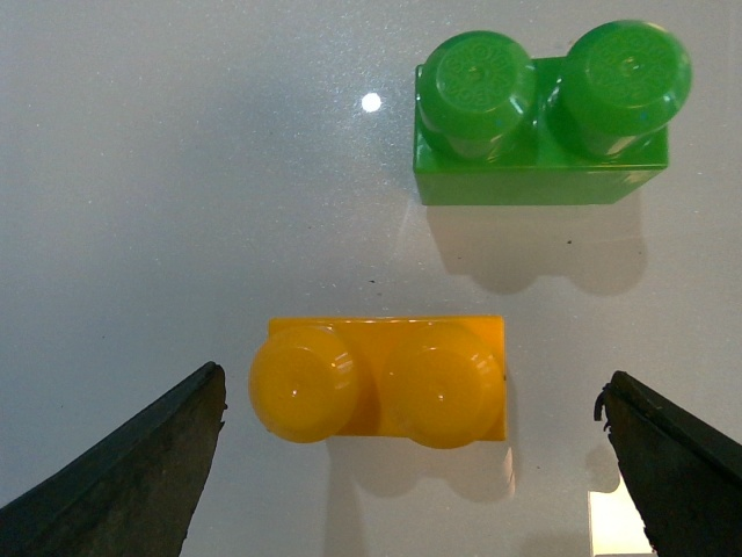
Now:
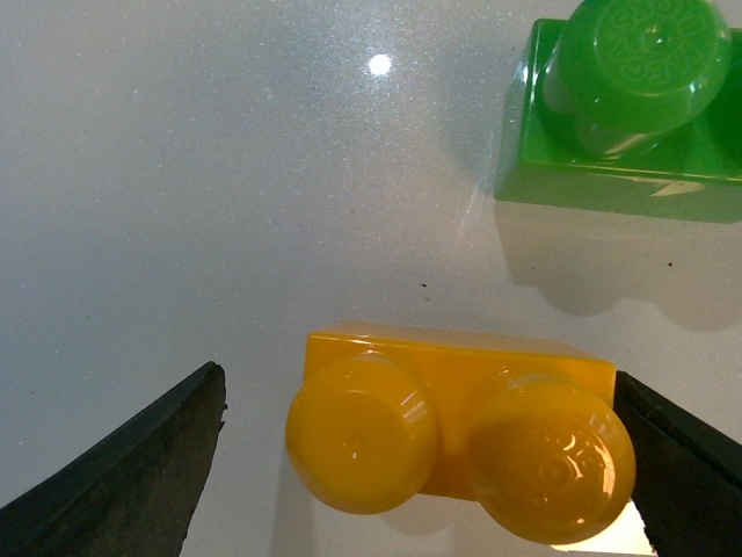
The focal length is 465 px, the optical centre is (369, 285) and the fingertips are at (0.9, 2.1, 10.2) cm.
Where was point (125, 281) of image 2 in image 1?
[133, 305]
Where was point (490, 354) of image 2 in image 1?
[408, 320]
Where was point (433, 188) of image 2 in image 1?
[376, 203]
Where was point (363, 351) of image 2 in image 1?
[309, 326]
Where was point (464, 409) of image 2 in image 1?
[387, 361]
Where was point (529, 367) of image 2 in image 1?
[437, 326]
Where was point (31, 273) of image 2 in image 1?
[56, 307]
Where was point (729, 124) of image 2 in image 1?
[562, 126]
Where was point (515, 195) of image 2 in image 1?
[435, 200]
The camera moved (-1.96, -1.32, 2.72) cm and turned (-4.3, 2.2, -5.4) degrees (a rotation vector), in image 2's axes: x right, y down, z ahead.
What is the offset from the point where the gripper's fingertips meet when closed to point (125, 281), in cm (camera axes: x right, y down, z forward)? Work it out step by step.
Match in image 1: (133, 305)
Lens distortion: small
Corrected for the turn = (133, 305) rotated by (4.3, -2.2, 5.4) degrees = (111, 247)
Parallax in y = 247 - 281 = -34 px
Pixels from centre = 247 - 285 = -38 px
Depth = (focal length × move down - pixels from centre × move ahead) / parallax = (465 × (-1.32) - (-38) × 2.72) / (-34) = (-613.8 - (-103.36)) / (-34) = -510.44 / (-34) = 15.0 cm
Right of the camera = (x - centre x) × depth / focal length = (125 - 369) × 15.0 / 465 = -7.9 cm
Down from the camera = (y - centre y) × depth / focal length = (281 - 285) × 15.0 / 465 = -0.1 cm
Offset = (right, down, depth) - fingertips = (-7.9, -0.1, 15.0) - (0.9, 2.1, 10.2) = (-8.8, -2.2, 4.8) cm
If I closed now, would that point be between the fingertips? no
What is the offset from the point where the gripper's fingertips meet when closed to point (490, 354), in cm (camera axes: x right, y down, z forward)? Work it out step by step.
Match in image 1: (408, 320)
Lens distortion: small
Corrected for the turn = (408, 320) rotated by (4.3, -2.2, 5.4) degrees = (388, 288)
Parallax in x = 388 - 490 = -102 px
Pixels from centre = 388 - 369 = 19 px
Depth = (focal length × move right - pixels from centre × move ahead) / parallax = (465 × (-1.96) - 19 × 2.72) / (-102) = (-911.4 - 51.68) / (-102) = -963.08 / (-102) = 9.4 cm
Right of the camera = (x - centre x) × depth / focal length = (490 - 369) × 9.4 / 465 = 2.4 cm
Down from the camera = (y - centre y) × depth / focal length = (354 - 285) × 9.4 / 465 = 1.4 cm
Offset = (right, down, depth) - fingertips = (2.4, 1.4, 9.4) - (0.9, 2.1, 10.2) = (1.5, -0.7, -0.8) cm
If I closed now, would that point be between the fingertips? maybe
